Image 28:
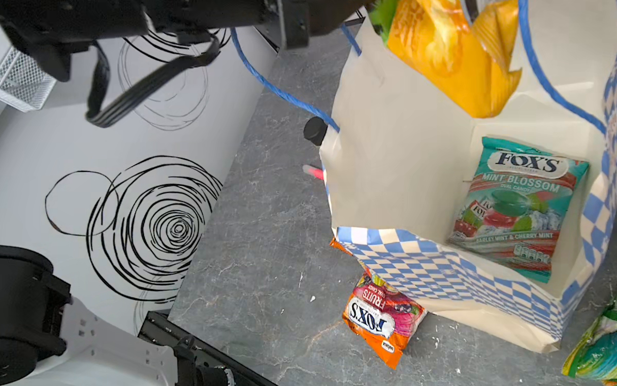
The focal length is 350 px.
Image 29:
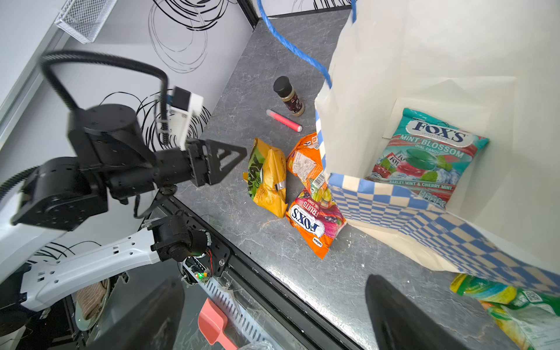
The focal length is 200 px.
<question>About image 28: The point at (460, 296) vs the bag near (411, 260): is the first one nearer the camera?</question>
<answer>No</answer>
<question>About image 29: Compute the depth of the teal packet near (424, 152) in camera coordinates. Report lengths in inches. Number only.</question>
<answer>13.6</answer>
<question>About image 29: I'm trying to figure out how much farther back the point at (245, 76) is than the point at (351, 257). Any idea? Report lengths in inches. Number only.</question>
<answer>12.8</answer>
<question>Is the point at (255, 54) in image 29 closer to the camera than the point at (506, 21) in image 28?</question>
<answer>No</answer>
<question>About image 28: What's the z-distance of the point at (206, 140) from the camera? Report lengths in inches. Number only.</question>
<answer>35.8</answer>
